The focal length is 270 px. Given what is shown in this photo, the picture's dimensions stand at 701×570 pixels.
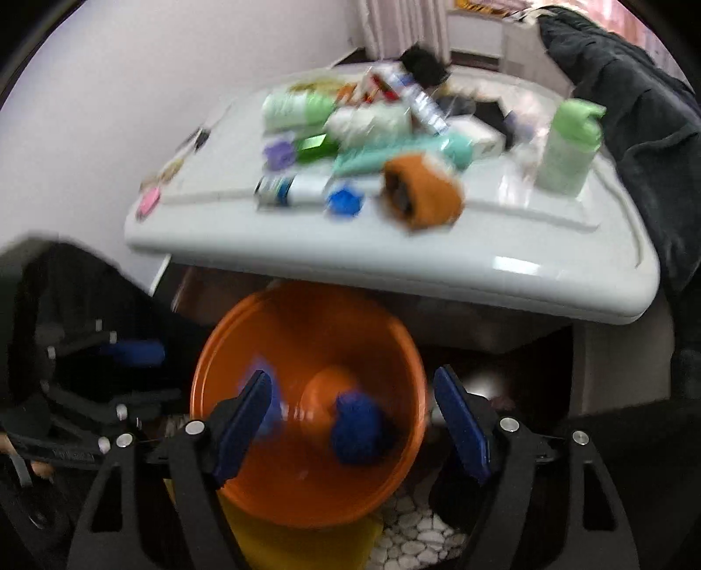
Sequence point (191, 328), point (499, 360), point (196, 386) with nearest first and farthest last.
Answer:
1. point (196, 386)
2. point (191, 328)
3. point (499, 360)

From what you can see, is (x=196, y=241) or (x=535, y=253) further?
(x=196, y=241)

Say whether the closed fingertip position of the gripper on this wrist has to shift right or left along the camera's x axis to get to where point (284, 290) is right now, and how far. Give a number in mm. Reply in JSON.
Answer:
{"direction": "left", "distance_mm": 70}

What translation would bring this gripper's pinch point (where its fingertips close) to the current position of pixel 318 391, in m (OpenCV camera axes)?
(-0.055, 0.096, 0.266)

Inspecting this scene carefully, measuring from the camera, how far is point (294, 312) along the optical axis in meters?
0.291

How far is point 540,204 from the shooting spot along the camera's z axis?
16.9cm

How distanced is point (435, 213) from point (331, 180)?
0.098 meters

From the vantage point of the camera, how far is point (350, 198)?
182 millimetres

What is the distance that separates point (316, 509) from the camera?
20.9 centimetres

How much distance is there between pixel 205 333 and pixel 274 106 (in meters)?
0.356

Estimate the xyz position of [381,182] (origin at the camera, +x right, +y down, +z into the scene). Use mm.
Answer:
(22, -99, 203)

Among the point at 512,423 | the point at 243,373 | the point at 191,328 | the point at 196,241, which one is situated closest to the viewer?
the point at 512,423

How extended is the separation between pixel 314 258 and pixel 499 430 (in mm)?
151

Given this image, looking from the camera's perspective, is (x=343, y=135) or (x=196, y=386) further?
(x=196, y=386)

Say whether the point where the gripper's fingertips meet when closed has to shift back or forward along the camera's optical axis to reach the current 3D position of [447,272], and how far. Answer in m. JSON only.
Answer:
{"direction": "forward", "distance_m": 0.028}

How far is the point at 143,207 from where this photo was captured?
0.852ft

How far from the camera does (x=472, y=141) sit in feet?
0.605

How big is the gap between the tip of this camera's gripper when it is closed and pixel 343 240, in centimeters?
9.5

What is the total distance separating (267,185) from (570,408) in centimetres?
48.8

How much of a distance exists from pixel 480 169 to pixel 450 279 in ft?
0.399

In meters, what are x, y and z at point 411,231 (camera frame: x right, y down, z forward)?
(0.039, -0.049, 0.175)

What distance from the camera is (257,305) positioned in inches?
10.47

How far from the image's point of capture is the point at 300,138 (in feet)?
0.726

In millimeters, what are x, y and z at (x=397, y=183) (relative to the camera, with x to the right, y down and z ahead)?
(28, -78, 160)

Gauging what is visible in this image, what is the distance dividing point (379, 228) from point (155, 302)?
1.068 feet

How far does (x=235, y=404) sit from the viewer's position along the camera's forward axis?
0.286 feet

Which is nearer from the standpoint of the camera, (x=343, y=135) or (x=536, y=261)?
(x=536, y=261)
